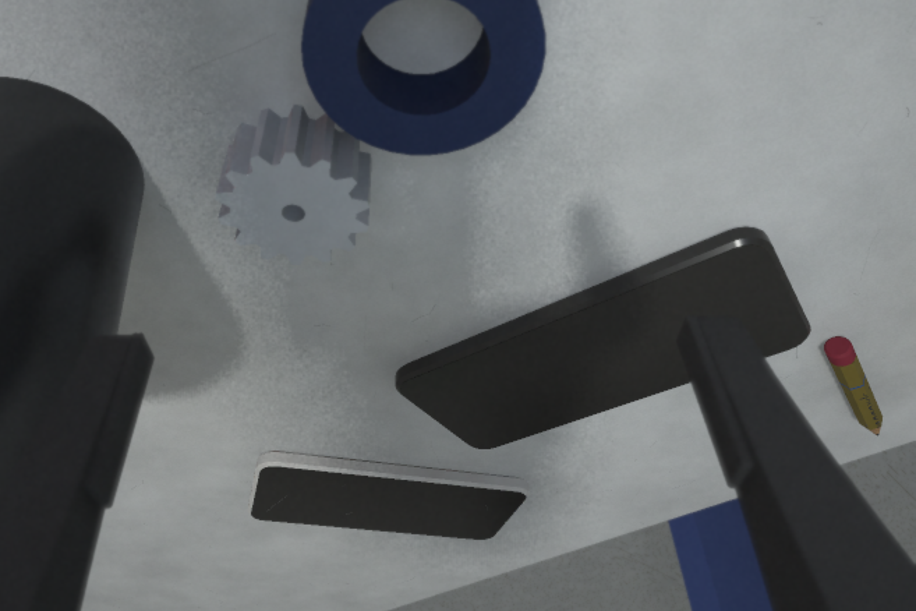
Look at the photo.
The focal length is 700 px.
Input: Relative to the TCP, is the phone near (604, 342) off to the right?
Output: yes
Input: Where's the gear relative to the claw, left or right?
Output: left
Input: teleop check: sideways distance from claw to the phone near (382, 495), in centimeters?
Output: 1.4 cm left
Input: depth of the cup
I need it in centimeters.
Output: 14.5 cm
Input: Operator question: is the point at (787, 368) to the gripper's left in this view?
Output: no
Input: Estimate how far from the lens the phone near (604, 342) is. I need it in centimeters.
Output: 27.0 cm
